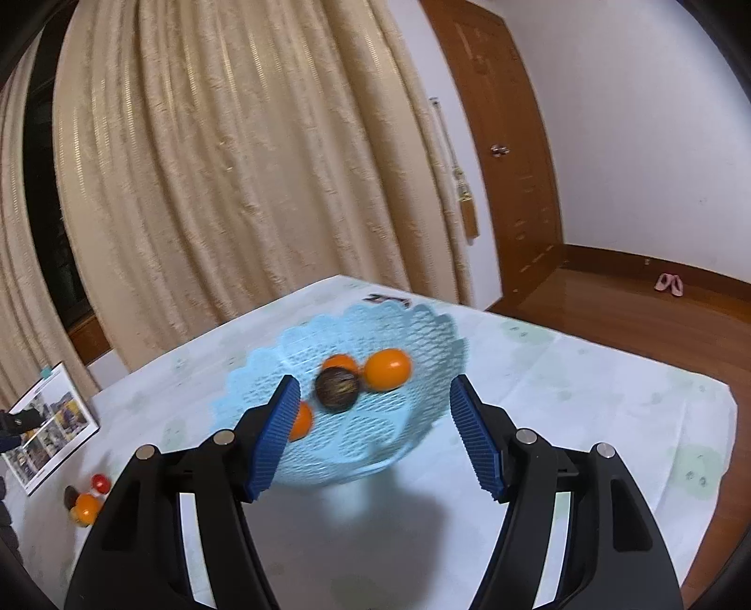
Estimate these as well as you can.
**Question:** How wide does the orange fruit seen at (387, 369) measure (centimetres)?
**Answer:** 4.2 centimetres.

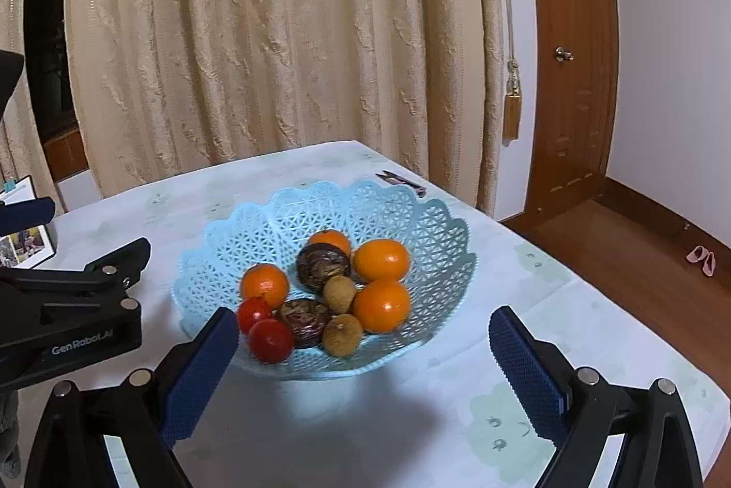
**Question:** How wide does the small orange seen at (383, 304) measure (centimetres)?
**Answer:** 3.6 centimetres.

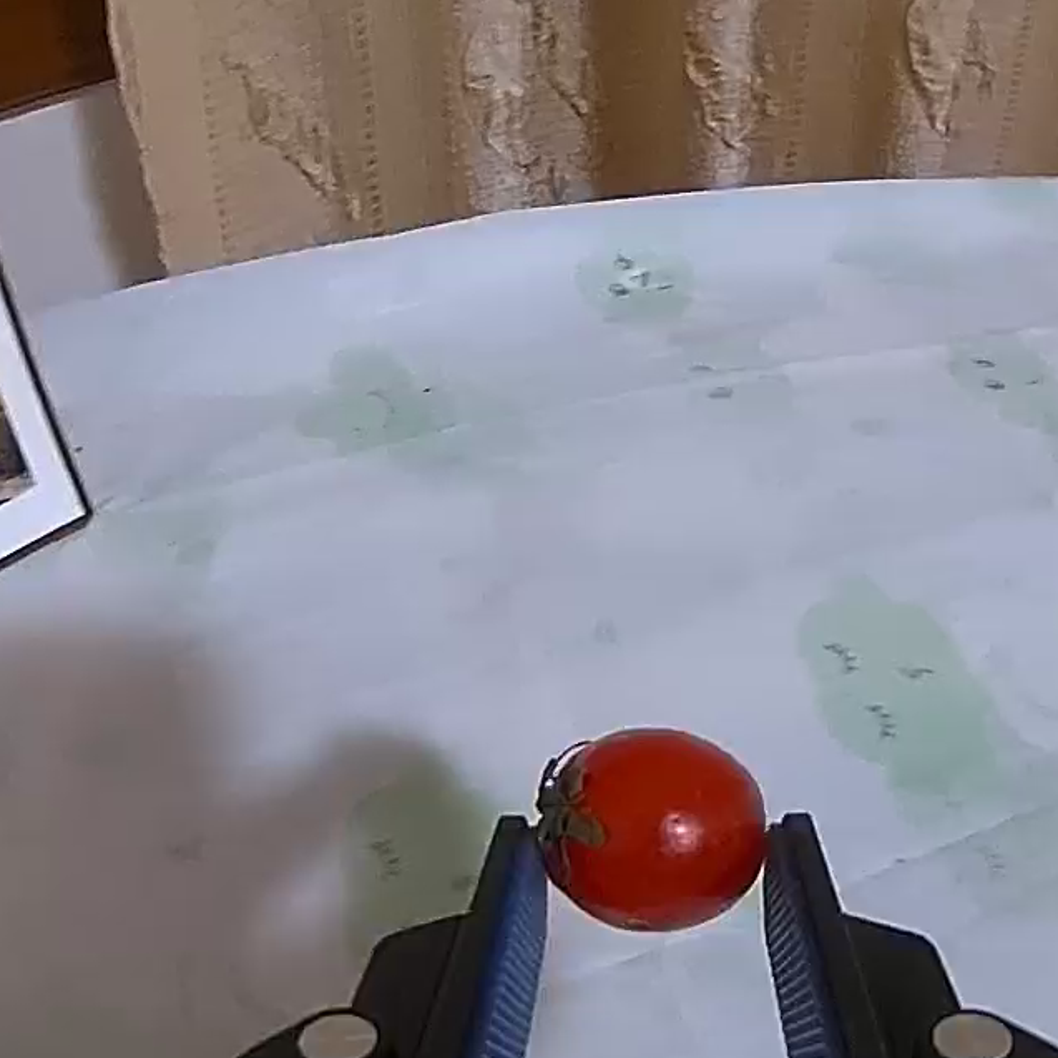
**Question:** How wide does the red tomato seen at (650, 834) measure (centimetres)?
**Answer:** 2.7 centimetres.

